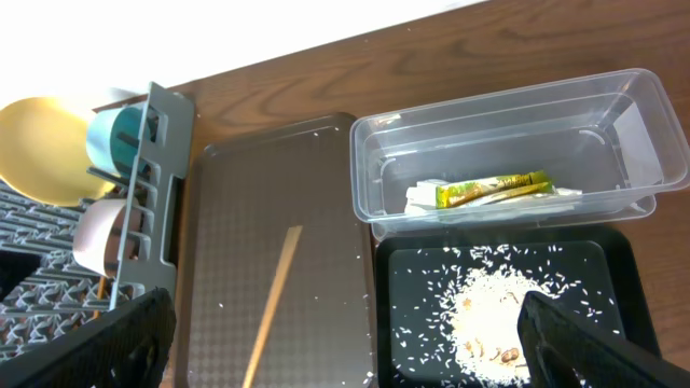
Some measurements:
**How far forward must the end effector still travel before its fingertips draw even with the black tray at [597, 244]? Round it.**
Approx. 0.26 metres

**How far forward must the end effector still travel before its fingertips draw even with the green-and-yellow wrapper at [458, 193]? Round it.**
Approx. 0.32 metres

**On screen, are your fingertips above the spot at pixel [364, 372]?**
Yes

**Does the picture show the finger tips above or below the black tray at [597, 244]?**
Below

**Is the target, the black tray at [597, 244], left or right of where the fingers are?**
Right

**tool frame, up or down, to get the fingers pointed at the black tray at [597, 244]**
Down

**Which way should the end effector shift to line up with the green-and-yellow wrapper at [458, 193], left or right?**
Right

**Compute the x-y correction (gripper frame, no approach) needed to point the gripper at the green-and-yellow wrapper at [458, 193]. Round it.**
Right by 0.14 metres; down by 0.11 metres

